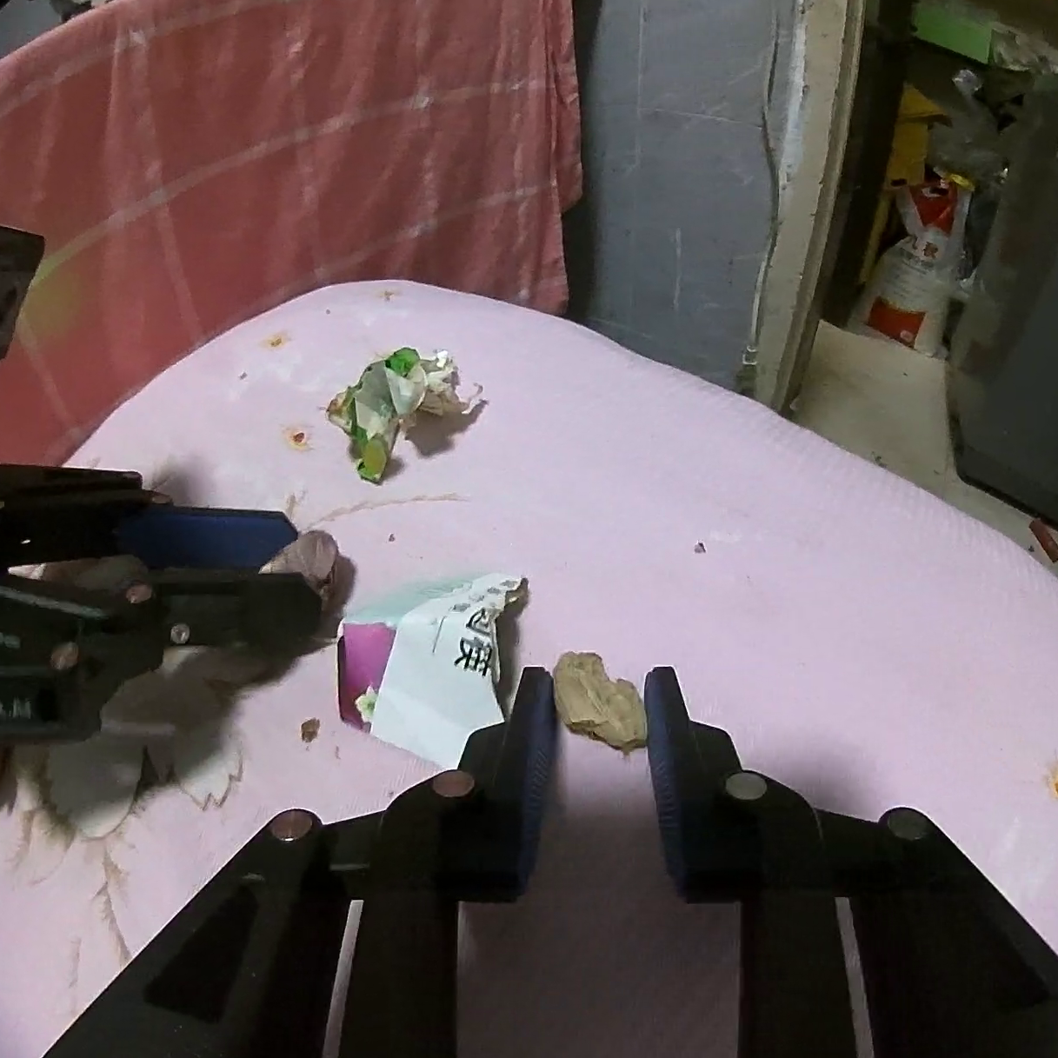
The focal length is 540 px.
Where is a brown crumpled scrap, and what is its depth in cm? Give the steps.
Position in the image: (600, 702)
Edges: (575, 734), (620, 679)
Span in pixels = √((620 - 575)² + (734 - 679)²) = 71 px
Real span ≈ 1.6 cm
Distance from the camera = focal length · real span / span in pixels = 540 · 1.6 / 71 = 12.2 cm
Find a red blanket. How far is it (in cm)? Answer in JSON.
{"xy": [247, 157], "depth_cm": 20.4}
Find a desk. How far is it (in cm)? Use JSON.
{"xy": [814, 575], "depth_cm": 14.0}
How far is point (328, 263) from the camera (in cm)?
30.7
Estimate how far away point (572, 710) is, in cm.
11.1
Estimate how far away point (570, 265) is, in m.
0.62
